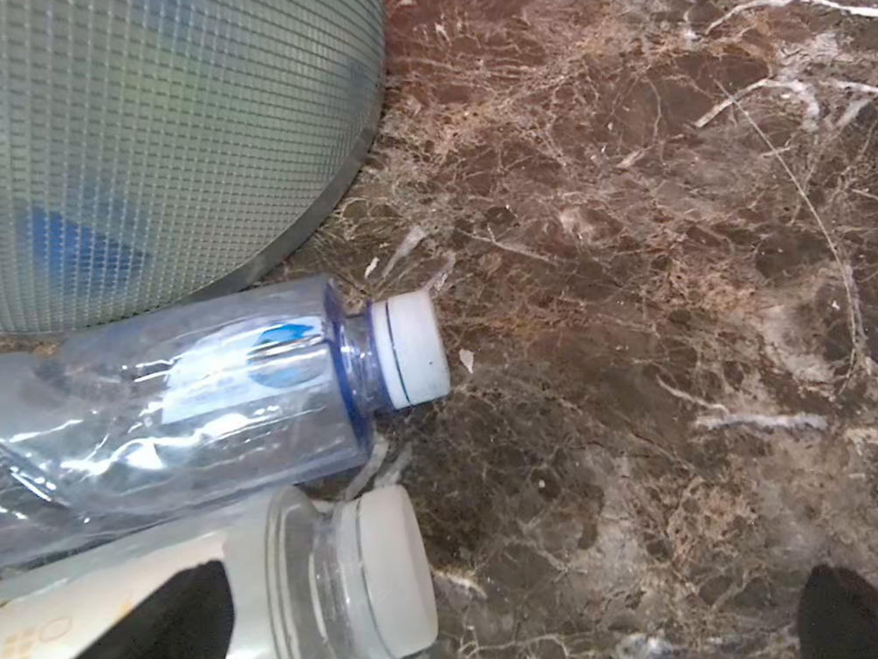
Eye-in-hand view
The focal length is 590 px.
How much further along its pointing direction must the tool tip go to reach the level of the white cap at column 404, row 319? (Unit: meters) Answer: About 0.09 m.
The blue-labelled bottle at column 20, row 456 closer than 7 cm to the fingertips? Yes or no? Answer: No
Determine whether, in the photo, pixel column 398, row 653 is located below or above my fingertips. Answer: Below.
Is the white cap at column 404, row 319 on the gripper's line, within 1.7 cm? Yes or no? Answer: No
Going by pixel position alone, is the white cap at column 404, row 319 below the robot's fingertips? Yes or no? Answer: No.
